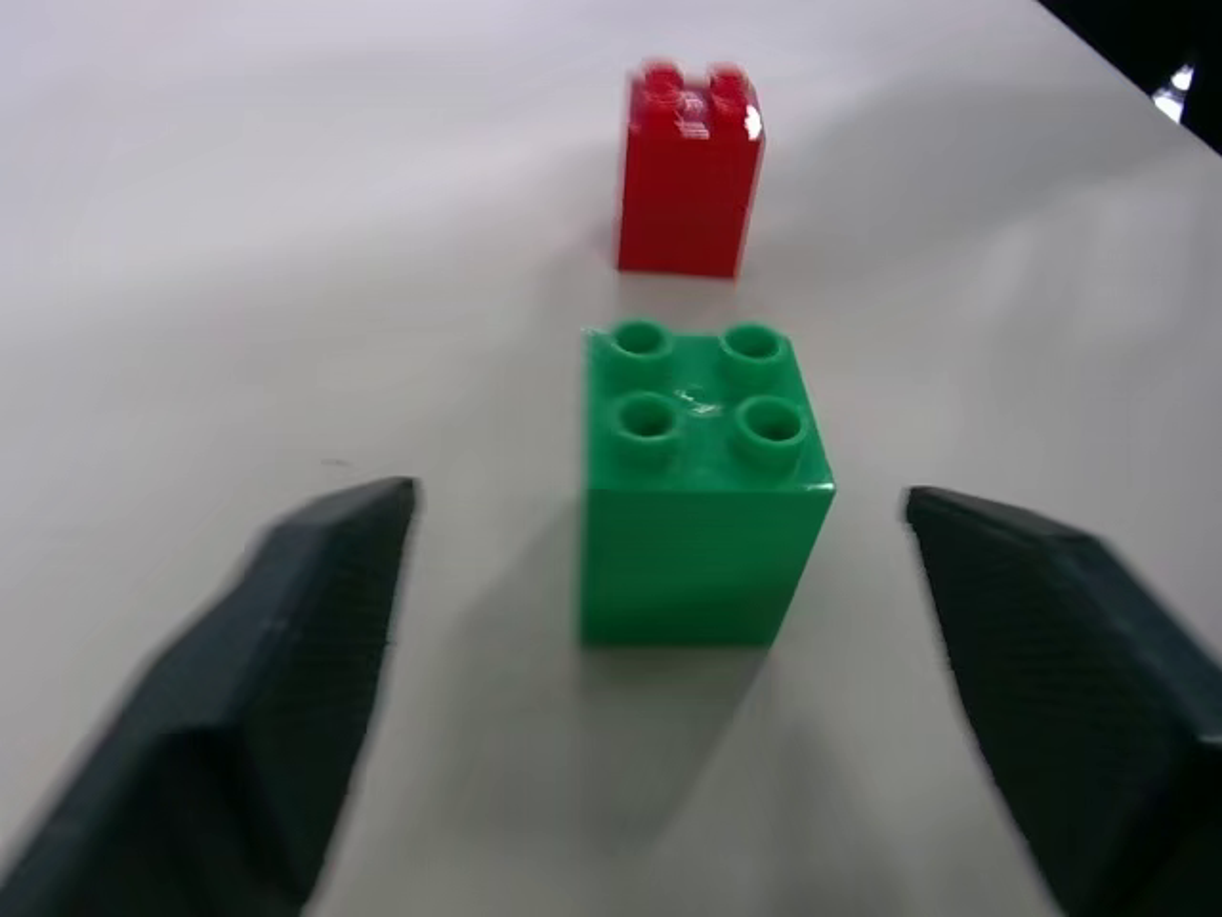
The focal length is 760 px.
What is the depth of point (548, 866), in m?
0.10
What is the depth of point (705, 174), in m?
0.18
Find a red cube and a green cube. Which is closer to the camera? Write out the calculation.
Red cube: pixel (690, 169), depth ~ 18.3 cm
Green cube: pixel (701, 486), depth ~ 9.8 cm
Comparison: 9.8 < 18.3
Closer: green cube
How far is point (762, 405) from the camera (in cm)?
10.0
